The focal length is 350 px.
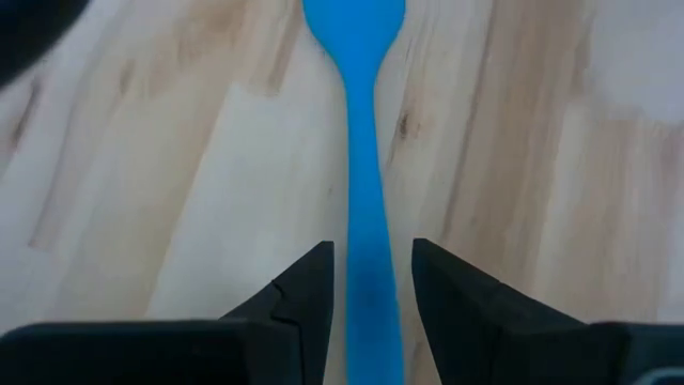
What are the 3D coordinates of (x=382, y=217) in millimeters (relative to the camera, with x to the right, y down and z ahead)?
(14, 8, 125)

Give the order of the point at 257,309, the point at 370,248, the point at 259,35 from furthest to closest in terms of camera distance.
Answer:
the point at 259,35, the point at 370,248, the point at 257,309

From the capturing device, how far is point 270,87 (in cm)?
14.3

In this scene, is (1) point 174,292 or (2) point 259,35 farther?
(2) point 259,35

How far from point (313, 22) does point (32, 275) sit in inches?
5.81

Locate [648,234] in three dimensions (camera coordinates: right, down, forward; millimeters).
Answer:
(110, 14, 124)

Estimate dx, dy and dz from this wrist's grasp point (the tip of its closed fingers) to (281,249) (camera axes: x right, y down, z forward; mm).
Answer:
(-33, 1, 20)

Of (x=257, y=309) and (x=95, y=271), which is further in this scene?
(x=95, y=271)

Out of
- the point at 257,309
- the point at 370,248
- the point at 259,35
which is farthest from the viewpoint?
the point at 259,35

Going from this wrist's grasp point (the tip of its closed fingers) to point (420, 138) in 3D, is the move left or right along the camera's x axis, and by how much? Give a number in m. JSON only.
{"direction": "right", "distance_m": 0.020}

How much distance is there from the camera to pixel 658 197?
0.126 metres

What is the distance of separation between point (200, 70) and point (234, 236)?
0.240 feet

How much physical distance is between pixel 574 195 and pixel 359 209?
8.0 cm

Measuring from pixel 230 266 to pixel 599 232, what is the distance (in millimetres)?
136

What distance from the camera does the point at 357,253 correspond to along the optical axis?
12.3cm

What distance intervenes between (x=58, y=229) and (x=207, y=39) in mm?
98

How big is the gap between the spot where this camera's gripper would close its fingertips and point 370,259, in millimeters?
13

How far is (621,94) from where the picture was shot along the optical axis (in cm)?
13.5

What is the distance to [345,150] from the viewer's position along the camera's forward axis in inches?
5.34

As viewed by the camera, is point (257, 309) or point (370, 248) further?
point (370, 248)

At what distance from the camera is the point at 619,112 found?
0.134 meters

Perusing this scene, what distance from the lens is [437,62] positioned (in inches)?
5.57

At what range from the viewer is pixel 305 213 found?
13.2 centimetres

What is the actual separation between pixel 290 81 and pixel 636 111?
13.7 cm

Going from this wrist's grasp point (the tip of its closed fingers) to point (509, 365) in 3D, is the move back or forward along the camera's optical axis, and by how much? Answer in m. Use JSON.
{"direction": "back", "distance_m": 0.054}

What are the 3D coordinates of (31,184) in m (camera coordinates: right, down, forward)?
(-0.127, -0.005, 0.139)

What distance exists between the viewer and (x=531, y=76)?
13.8 cm
